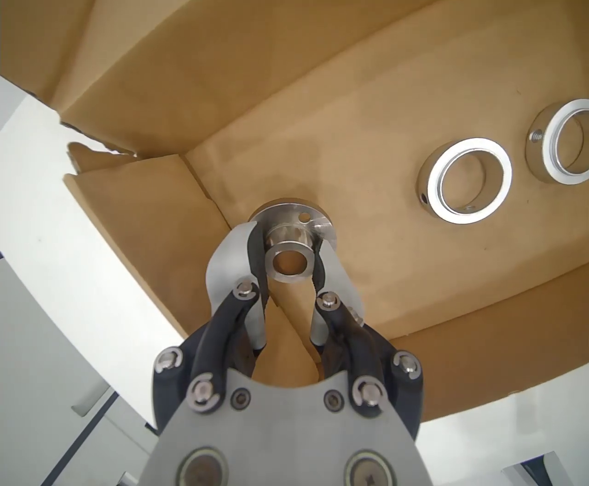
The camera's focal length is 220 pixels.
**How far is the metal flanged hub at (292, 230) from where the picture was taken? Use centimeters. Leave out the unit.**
12

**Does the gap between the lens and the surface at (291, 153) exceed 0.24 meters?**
no

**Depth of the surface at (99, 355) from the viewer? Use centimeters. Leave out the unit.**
23

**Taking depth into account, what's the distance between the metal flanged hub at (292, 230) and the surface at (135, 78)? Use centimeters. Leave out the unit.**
10

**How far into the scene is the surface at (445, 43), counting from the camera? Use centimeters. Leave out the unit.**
11

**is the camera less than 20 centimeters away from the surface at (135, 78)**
yes

